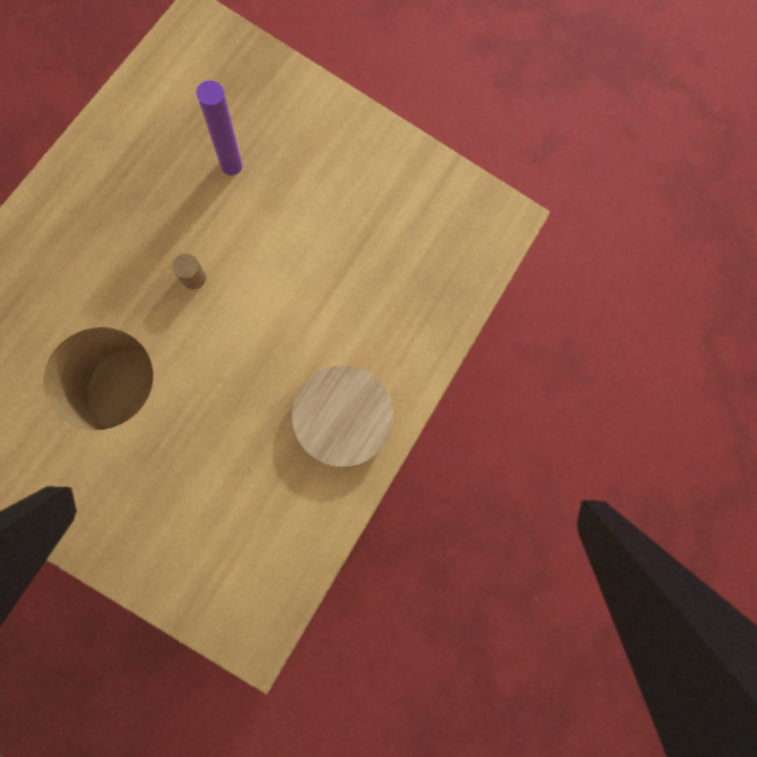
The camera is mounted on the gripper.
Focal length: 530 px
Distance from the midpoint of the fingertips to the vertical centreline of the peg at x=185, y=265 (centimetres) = 7.5
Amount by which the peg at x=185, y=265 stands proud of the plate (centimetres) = 1.0
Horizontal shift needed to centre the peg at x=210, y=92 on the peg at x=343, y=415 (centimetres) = 8.7
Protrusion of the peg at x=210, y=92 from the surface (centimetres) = 3.3
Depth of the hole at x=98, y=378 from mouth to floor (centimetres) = 3.0
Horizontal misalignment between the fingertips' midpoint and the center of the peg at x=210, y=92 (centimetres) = 10.5
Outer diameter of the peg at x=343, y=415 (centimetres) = 2.9
